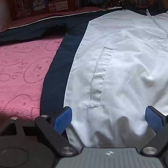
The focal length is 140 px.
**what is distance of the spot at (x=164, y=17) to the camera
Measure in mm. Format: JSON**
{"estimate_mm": 384}

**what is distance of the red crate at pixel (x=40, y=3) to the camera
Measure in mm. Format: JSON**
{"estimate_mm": 587}

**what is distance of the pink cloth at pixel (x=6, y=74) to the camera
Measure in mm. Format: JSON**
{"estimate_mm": 263}

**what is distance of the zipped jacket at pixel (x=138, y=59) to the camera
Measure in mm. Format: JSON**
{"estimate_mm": 198}

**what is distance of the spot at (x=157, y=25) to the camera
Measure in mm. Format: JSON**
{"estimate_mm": 335}

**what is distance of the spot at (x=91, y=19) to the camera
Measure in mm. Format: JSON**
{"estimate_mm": 395}

